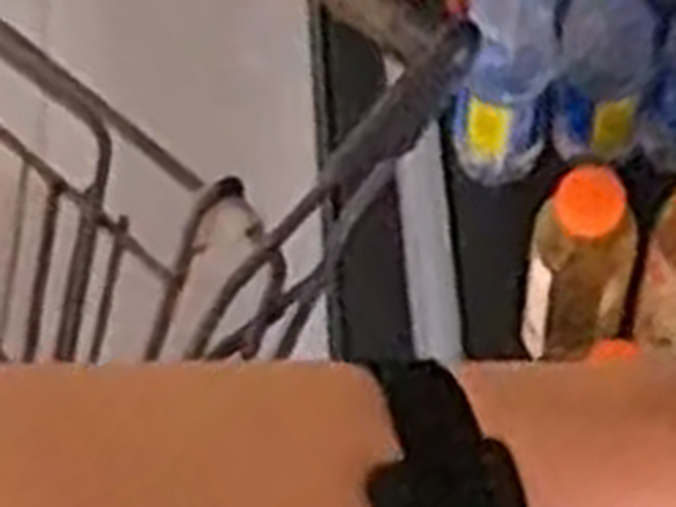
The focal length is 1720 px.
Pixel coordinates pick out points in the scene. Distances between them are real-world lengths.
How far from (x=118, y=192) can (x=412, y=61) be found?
6.06 inches

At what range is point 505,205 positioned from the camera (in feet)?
4.015

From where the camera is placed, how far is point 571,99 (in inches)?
46.87

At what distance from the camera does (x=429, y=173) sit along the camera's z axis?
1.211 m

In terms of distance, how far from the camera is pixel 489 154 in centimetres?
120.3

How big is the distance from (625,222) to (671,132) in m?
0.196

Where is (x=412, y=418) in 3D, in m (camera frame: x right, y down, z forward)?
(0.018, 0.039, 0.408)

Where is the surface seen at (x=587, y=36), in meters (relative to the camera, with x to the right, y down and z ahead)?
(0.171, -0.148, 1.180)

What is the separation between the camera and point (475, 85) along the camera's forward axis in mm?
1165

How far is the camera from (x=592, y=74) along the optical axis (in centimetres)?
118.1

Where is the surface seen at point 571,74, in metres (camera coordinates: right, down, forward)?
(0.160, -0.122, 1.181)

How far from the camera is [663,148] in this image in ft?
3.952

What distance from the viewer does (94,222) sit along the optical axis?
31.73 inches

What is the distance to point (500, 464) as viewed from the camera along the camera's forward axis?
15.87 inches

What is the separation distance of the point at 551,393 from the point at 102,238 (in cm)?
42.7
